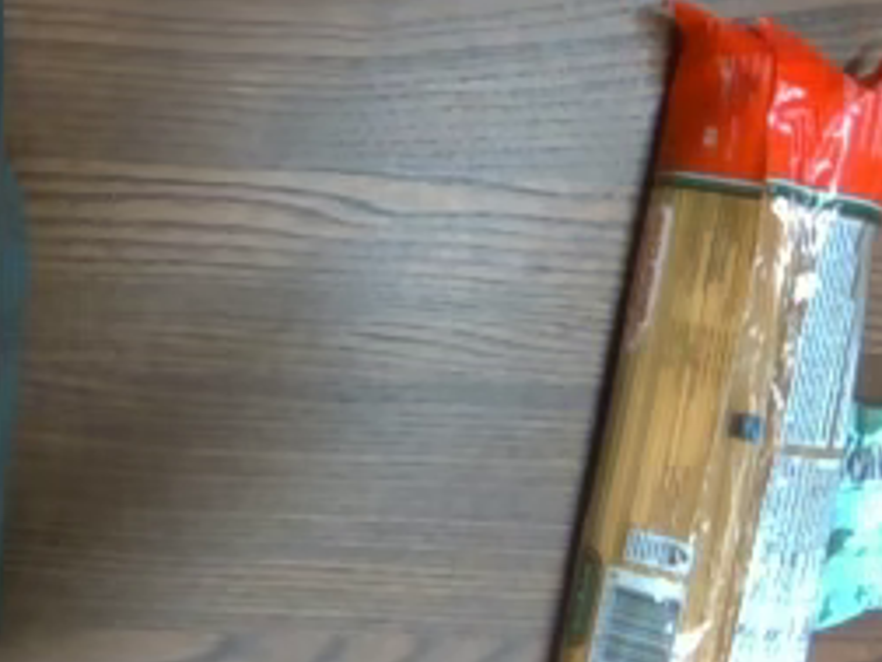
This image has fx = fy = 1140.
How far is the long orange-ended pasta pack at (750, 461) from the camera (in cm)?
37.0
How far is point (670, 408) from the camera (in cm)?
37.7
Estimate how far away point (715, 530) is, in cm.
37.2
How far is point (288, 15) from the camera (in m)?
0.396
